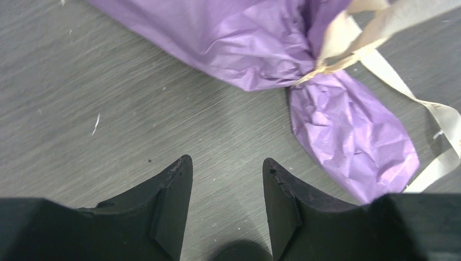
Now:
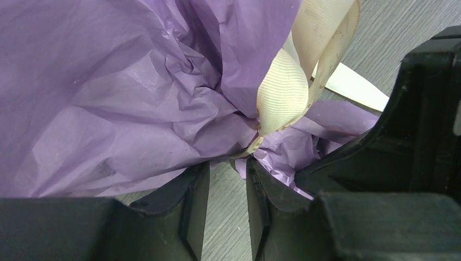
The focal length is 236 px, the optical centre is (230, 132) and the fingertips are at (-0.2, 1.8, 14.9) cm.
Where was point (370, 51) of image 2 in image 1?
[401, 49]
